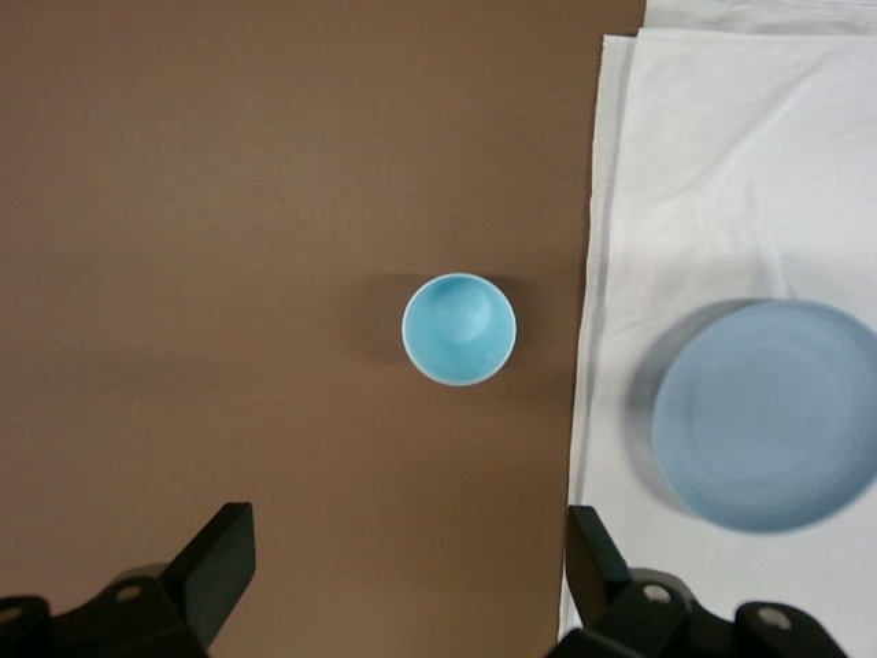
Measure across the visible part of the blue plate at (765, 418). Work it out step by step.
True size ≈ 19.3 cm
Opposite edges: (764, 303), (764, 531)
Apparent size = 531 - 303 = 228 px
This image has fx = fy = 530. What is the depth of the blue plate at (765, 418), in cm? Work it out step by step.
Distance = focal length × true size / apparent size = 530 × 19.3 / 228 = 44.9 cm
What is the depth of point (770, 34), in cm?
39.2
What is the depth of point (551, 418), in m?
0.452
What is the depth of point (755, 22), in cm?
39.2
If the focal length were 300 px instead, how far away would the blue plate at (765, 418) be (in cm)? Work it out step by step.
Distance = focal length × true size / apparent size = 300 × 19.3 / 228 = 25.4 cm
